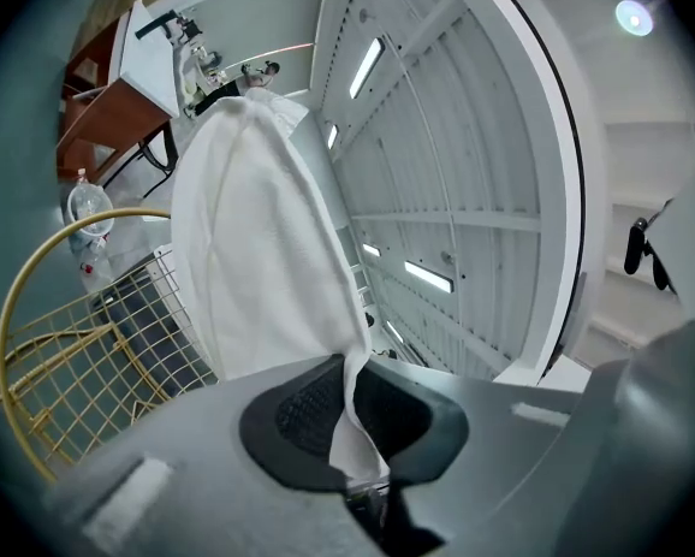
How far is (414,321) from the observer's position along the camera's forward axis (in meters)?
4.713

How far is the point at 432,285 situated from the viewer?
10.532 ft

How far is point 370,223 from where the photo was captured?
4865mm

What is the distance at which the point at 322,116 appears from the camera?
14.334 ft

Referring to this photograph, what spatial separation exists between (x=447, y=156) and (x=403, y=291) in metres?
3.340

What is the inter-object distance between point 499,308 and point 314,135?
20.071ft

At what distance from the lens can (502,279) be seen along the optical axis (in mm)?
1670

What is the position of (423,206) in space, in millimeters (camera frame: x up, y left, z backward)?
(1076, -1156, -2496)

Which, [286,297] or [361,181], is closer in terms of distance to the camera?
[286,297]

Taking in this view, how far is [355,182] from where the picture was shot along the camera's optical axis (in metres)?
4.632

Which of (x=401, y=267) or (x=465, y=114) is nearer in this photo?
(x=465, y=114)

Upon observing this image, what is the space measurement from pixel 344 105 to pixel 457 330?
505.6 centimetres

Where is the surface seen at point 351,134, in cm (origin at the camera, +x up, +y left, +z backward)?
(315.3, -10.6, -329.3)

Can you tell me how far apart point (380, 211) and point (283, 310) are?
434.1 cm

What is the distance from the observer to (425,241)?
2.874 meters

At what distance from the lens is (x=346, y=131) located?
3.552 meters

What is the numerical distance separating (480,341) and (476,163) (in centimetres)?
238.0

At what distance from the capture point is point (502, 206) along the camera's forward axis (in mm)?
1334

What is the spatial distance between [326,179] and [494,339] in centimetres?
559.0

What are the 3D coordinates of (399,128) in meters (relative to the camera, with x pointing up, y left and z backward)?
(2.138, -0.764, -2.064)

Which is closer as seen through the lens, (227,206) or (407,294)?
(227,206)

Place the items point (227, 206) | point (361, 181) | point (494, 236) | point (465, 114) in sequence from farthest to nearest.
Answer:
1. point (361, 181)
2. point (494, 236)
3. point (465, 114)
4. point (227, 206)

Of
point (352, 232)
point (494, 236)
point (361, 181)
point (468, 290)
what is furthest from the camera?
point (352, 232)
